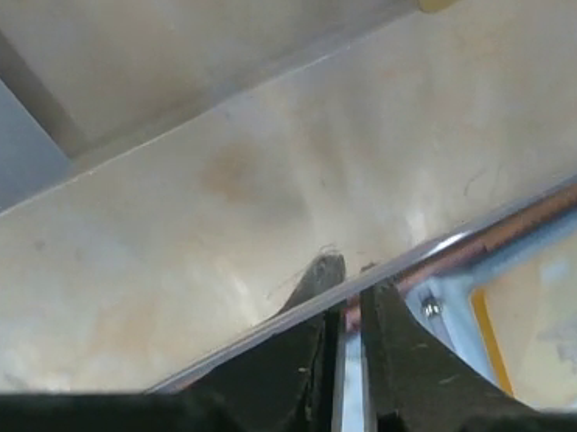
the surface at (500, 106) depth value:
16 cm
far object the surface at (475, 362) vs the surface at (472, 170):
The surface at (475, 362)
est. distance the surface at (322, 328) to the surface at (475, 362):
11 cm
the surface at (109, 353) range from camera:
17 cm
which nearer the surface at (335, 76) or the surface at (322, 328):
The surface at (322, 328)
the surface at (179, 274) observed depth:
16 cm
